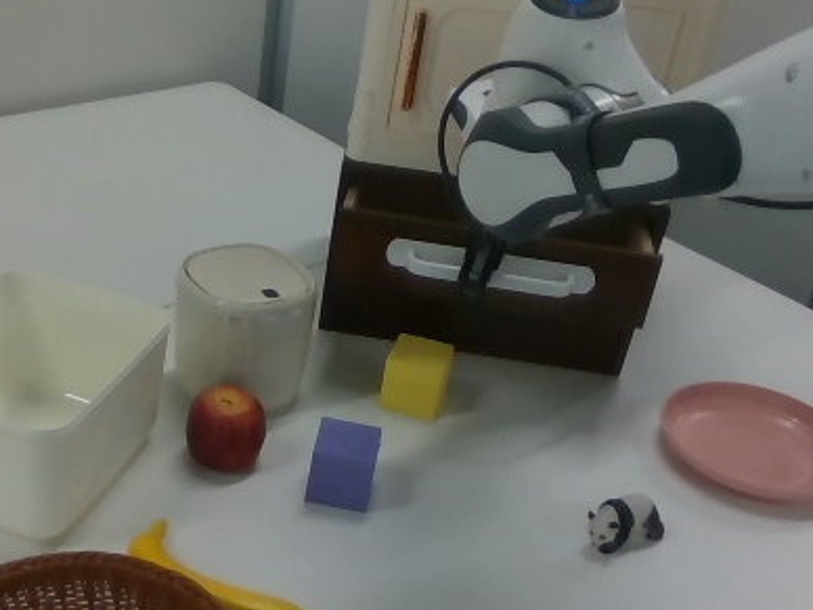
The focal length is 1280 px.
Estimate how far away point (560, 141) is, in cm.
88.6
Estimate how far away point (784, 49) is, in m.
0.77
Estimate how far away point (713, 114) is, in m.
0.79
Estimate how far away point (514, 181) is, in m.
0.93
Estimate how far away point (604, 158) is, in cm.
85.5
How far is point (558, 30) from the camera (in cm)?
96.8
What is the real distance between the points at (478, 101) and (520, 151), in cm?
20.9
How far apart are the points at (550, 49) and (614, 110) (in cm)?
7.3
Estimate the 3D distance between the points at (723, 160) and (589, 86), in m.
0.21
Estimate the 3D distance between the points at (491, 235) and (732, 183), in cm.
36.9
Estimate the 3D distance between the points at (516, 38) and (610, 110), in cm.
10.1
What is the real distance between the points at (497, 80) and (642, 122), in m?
0.23
